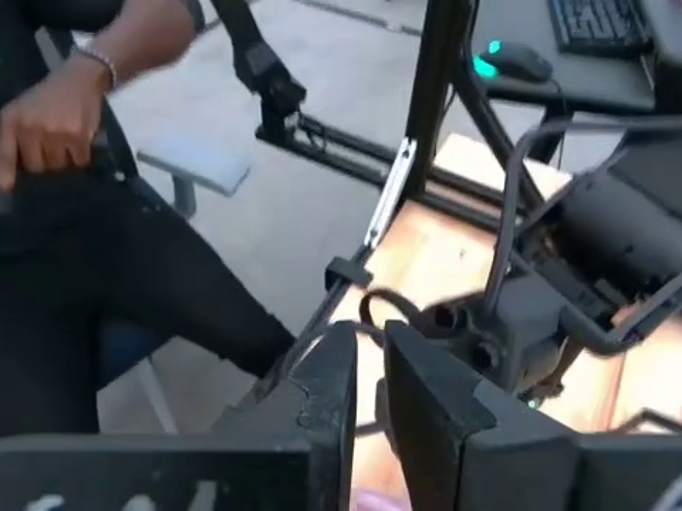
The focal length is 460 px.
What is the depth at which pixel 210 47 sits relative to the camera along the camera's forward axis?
259.0 cm

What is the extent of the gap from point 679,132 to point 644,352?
40.3 cm

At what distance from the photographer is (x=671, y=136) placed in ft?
0.81

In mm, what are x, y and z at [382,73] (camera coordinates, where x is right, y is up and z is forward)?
(218, 957, 2434)

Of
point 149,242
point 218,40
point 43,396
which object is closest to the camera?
point 43,396

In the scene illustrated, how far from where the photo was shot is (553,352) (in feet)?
0.73

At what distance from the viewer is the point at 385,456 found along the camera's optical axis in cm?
47.8

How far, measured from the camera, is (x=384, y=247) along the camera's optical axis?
647 mm

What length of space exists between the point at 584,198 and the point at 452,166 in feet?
1.65

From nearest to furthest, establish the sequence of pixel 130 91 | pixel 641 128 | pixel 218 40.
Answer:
pixel 641 128 < pixel 130 91 < pixel 218 40

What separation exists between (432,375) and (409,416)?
0.54 inches

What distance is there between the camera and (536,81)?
78.6 centimetres

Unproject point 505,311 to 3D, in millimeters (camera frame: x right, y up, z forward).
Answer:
(76, -26, 215)

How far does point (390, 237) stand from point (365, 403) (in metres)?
0.24

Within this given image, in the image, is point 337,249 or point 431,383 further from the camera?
point 337,249

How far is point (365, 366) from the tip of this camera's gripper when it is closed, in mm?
444

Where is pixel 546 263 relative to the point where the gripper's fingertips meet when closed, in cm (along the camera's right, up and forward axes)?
(10.1, 1.5, 13.8)

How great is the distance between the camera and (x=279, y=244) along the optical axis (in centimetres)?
173.9

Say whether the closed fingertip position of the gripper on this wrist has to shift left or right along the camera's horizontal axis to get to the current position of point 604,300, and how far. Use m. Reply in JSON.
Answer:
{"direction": "right", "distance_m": 0.125}

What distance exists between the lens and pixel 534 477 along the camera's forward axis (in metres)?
0.04

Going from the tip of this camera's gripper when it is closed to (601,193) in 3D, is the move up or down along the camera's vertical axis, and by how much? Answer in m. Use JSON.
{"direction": "up", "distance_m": 0.052}

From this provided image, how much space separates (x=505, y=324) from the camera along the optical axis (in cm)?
21.2

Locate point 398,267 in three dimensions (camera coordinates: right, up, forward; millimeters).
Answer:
(77, -16, 627)

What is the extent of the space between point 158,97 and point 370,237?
2041 mm

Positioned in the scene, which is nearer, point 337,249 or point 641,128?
point 641,128

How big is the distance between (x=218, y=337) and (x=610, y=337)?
67.5cm
